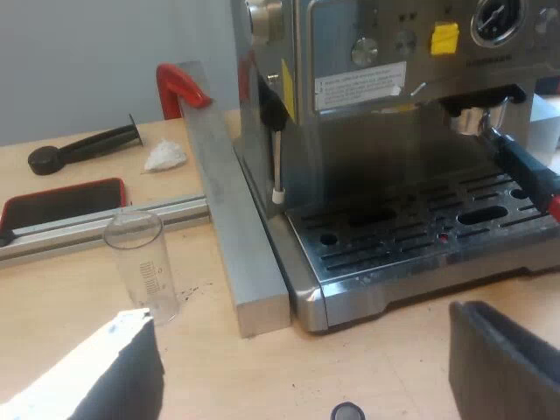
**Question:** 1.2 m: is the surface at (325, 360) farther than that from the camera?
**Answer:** No

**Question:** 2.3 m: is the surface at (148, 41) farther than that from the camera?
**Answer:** No

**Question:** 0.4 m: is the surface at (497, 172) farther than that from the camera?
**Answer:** Yes

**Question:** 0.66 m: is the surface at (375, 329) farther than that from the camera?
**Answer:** No

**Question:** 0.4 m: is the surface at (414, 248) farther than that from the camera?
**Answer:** Yes

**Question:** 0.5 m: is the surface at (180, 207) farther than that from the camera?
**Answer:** Yes

